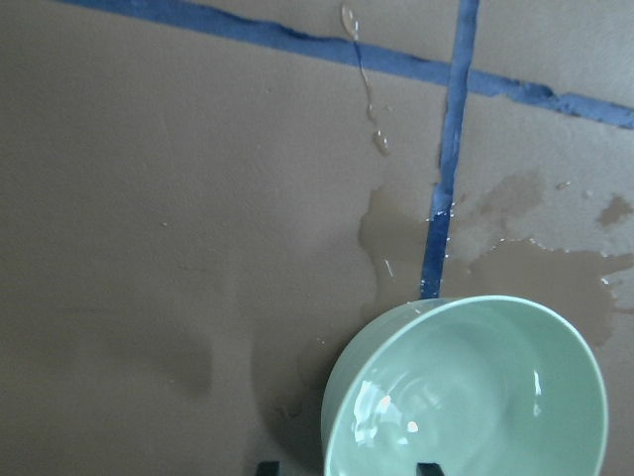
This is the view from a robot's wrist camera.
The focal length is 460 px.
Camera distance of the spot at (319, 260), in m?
0.19 meters
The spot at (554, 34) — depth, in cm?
21 centimeters
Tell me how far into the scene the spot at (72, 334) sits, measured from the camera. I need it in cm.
17 centimeters
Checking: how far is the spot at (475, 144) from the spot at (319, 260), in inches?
3 inches
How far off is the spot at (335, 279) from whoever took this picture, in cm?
19 centimeters
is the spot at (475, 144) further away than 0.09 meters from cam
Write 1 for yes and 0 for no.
1
